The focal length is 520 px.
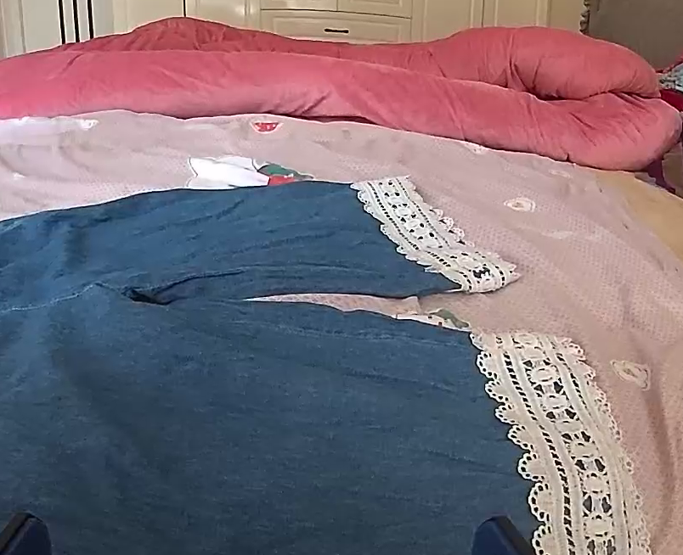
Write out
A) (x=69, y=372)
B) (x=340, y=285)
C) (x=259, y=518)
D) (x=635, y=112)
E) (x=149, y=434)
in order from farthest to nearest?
(x=635, y=112) → (x=340, y=285) → (x=69, y=372) → (x=149, y=434) → (x=259, y=518)

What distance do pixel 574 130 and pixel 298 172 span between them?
0.618 meters

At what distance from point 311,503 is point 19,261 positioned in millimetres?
303

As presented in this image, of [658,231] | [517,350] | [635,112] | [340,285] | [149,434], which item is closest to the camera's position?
[149,434]

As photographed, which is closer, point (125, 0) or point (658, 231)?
point (658, 231)

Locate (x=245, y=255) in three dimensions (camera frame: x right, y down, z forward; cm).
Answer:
(-7.1, -1.7, 38.5)

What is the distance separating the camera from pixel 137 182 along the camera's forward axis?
0.532 m

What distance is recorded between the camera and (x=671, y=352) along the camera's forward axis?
32.5 centimetres

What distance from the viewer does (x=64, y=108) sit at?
78.7cm

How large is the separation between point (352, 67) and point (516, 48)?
45.4cm

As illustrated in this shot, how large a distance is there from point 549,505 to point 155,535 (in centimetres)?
16.2

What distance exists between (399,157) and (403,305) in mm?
351

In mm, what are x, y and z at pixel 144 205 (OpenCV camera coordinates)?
(-176, -70, 450)

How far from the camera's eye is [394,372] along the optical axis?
0.262 meters

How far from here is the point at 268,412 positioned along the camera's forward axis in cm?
23.1

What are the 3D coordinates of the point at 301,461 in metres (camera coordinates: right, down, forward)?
(-0.016, 0.077, 0.210)

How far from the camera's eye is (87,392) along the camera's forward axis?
230 millimetres

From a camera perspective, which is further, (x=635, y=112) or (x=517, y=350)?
(x=635, y=112)

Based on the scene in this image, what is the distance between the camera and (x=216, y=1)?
97.84 inches

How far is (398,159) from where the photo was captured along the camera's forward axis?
2.098 ft

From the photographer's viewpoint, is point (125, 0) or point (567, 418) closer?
point (567, 418)

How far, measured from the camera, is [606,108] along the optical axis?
3.170 ft

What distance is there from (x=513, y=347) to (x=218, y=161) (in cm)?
41.3
